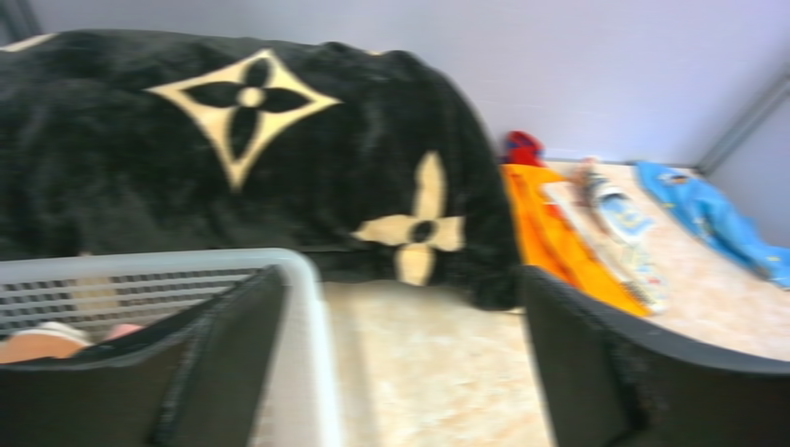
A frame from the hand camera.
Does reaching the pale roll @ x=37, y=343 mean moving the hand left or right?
left
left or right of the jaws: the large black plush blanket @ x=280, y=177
left
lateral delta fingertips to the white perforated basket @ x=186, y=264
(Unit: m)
left: 0.186 m
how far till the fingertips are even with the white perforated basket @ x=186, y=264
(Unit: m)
0.114 m
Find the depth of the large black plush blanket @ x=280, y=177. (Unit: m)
0.358 m
